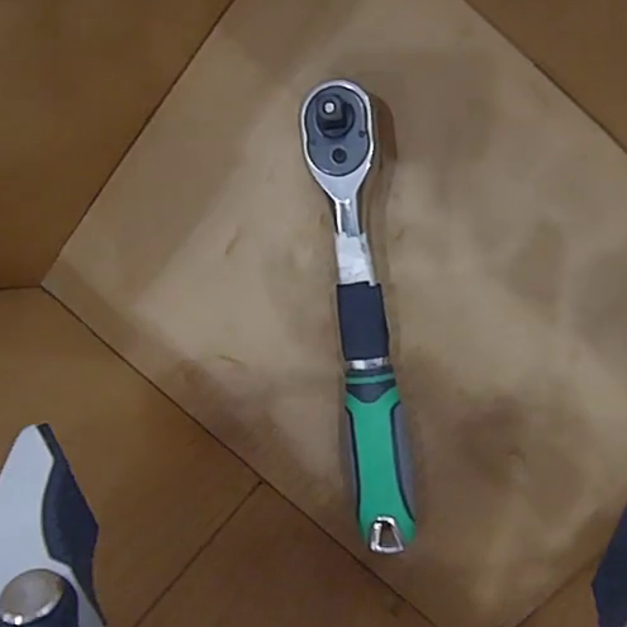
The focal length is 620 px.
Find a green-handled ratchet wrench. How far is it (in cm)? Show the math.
Position in the image: (340, 124)
Opposite edges: (332, 81), (395, 552)
Size in the image = sqrt((395 - 332)^2 + (552 - 81)^2) = 475 px
True size ≈ 20.8 cm
Depth = focal length * true size / size in the image = 620 * 20.8 / 475 = 27.1 cm
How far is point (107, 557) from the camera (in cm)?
20.2
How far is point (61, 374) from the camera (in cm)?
25.7
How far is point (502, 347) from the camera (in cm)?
28.3
